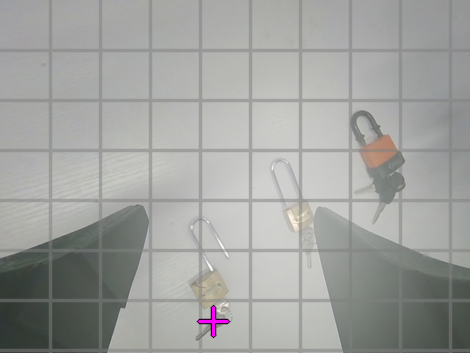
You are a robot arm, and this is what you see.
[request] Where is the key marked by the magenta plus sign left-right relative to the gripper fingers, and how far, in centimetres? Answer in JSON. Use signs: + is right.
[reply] {"right_cm": -2.0}
